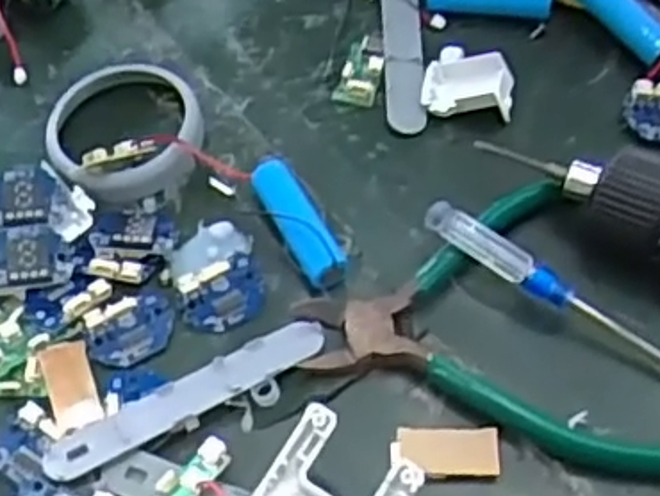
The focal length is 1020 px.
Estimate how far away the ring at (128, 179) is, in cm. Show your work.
Edges: (45, 132), (204, 132)
Real size ≈ 5.9 cm
Size in the image = 204 - 45 = 159 px
Depth = focal length × real size / size in the image = 1020 × 5.9 / 159 = 37.8 cm
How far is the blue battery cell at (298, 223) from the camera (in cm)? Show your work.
Edges: (262, 160), (337, 283)
Real size ≈ 4.9 cm
Size in the image = √((337 - 262)² + (283 - 160)²) = 144 px
Depth = focal length × real size / size in the image = 1020 × 4.9 / 144 = 34.7 cm
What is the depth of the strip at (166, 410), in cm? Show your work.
Edges: (44, 471), (322, 328)
Real size ≈ 9.9 cm
Size in the image = √((322 - 44)² + (471 - 328)²) = 313 px
Depth = focal length × real size / size in the image = 1020 × 9.9 / 313 = 32.3 cm
